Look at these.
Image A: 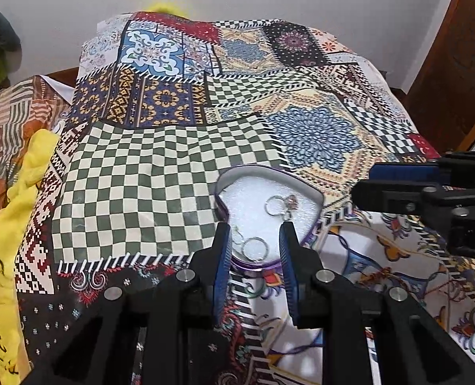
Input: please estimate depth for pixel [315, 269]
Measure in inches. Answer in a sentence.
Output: The camera is separated from pixel [315, 269] by 3.4 inches.
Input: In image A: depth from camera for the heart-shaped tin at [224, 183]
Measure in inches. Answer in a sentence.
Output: Looking through the camera, the heart-shaped tin at [224, 183] is about 9.0 inches away.
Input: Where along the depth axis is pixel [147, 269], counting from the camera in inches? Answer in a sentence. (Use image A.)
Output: From where the picture was taken, pixel [147, 269] is about 7.6 inches away.
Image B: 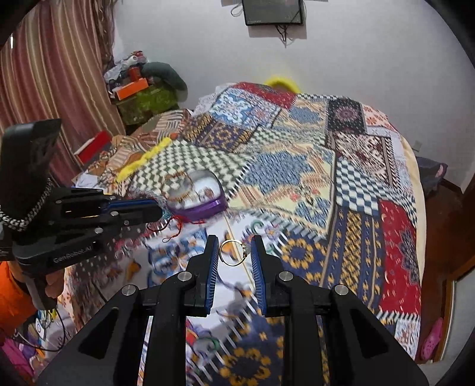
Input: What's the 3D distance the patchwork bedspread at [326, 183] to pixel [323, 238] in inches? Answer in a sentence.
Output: Taking depth into account, the patchwork bedspread at [326, 183] and pixel [323, 238] are 4.3 inches apart.
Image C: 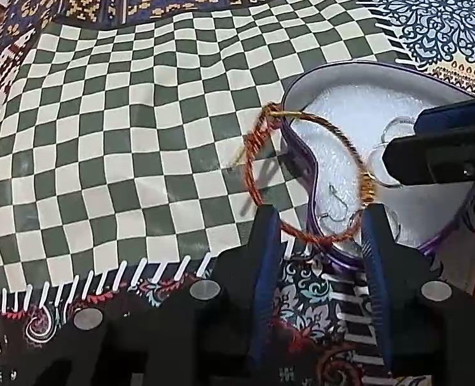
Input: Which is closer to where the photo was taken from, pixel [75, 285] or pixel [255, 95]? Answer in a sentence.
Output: Pixel [75, 285] and pixel [255, 95] differ in depth, and the closer of them is pixel [75, 285].
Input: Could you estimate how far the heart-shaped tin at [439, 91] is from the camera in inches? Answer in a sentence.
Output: From the lens, the heart-shaped tin at [439, 91] is about 6.4 inches away.
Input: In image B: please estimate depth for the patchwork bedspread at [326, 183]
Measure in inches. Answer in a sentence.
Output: In camera coordinates, the patchwork bedspread at [326, 183] has a depth of 11.3 inches.
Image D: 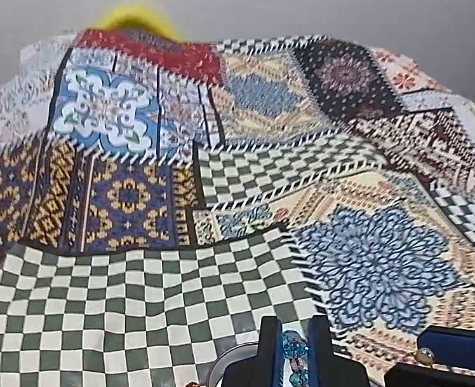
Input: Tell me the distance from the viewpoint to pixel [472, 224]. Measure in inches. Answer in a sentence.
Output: In camera coordinates, pixel [472, 224] has a depth of 13.6 inches.
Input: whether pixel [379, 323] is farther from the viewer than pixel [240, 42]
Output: no
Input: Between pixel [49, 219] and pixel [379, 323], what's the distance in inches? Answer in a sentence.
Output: Between pixel [49, 219] and pixel [379, 323], the distance is 10.8 inches.
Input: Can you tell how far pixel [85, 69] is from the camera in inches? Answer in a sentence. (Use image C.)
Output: The distance from the camera to pixel [85, 69] is 8.8 inches.
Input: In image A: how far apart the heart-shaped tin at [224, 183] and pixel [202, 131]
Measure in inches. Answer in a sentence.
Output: Measured point to point, the heart-shaped tin at [224, 183] and pixel [202, 131] are 5.0 inches apart.
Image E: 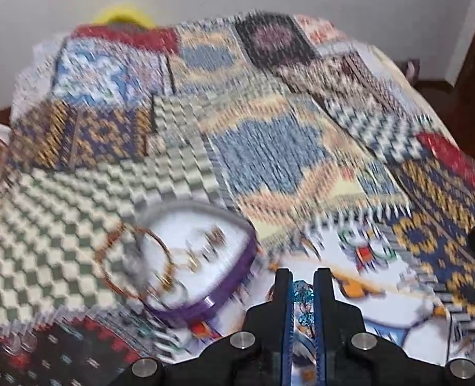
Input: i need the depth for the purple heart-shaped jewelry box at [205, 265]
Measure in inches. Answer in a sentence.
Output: The purple heart-shaped jewelry box at [205, 265] has a depth from the camera of 9.0 inches.
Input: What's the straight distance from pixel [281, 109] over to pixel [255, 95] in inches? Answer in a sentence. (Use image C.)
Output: A string stretched from pixel [281, 109] to pixel [255, 95] would measure 1.5 inches.
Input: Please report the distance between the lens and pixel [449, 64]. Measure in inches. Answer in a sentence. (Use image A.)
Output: Pixel [449, 64] appears at a camera distance of 44.5 inches.
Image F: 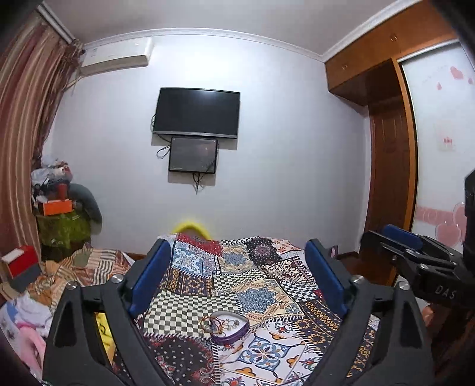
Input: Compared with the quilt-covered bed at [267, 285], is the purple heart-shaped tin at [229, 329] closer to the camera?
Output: yes
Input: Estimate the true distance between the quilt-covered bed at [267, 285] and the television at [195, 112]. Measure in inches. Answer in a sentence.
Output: A string stretched from the quilt-covered bed at [267, 285] to the television at [195, 112] would measure 54.1 inches.
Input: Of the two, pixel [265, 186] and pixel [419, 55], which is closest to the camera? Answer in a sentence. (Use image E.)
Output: Looking at pixel [265, 186] and pixel [419, 55], what sits nearer the lens is pixel [265, 186].
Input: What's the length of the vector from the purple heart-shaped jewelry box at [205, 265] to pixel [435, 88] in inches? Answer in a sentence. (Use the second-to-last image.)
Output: The purple heart-shaped jewelry box at [205, 265] and pixel [435, 88] are 87.9 inches apart.
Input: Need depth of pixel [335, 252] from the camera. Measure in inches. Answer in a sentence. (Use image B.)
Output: Pixel [335, 252] lies at roughly 8.0 inches from the camera.
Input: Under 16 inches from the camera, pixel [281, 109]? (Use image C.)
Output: yes
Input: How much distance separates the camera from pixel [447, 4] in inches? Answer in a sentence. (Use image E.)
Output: The distance between the lens and pixel [447, 4] is 53.9 inches.
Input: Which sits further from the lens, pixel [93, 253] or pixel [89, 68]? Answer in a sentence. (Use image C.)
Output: Between pixel [89, 68] and pixel [93, 253], the more distant from the lens is pixel [89, 68].
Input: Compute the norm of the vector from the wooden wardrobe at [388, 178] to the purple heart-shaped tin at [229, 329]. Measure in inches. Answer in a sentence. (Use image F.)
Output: distance from the wooden wardrobe at [388, 178] to the purple heart-shaped tin at [229, 329] is roughly 84.7 inches
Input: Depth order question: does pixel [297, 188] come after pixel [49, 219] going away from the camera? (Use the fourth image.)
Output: yes
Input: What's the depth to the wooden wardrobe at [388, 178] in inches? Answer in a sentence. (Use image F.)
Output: The wooden wardrobe at [388, 178] appears at a camera distance of 60.9 inches.
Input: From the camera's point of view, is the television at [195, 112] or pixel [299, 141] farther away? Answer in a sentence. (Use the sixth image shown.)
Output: Between pixel [299, 141] and the television at [195, 112], the one lying at greater depth is pixel [299, 141].
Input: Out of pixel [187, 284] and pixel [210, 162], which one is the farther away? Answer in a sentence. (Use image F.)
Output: Given pixel [187, 284] and pixel [210, 162], the farther one from the lens is pixel [210, 162].
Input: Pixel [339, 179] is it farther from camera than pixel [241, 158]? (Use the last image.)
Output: yes
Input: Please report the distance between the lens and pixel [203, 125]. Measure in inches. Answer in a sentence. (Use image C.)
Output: Relative to the camera, pixel [203, 125] sits at a depth of 8.1 inches.
